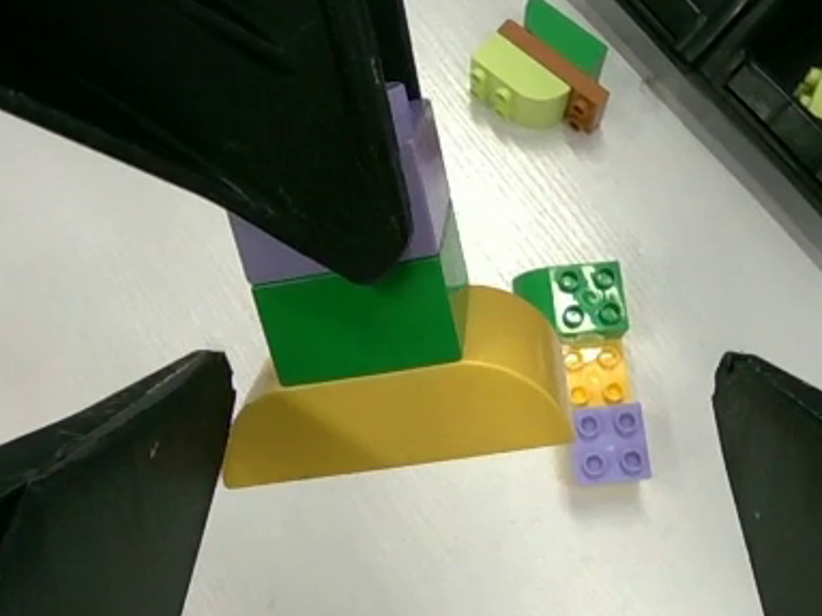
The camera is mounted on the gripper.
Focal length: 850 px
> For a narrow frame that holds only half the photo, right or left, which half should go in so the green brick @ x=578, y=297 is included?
Right.
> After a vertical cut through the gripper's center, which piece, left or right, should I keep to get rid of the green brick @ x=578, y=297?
Left.
